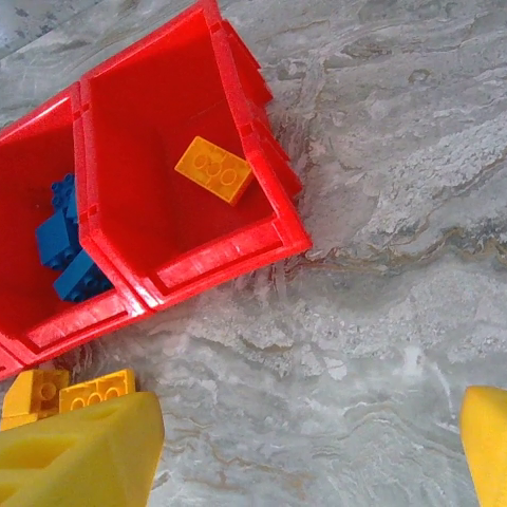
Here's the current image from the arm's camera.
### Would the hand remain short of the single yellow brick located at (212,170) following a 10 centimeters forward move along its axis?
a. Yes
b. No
a

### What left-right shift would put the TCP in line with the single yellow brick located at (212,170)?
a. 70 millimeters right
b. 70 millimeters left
b

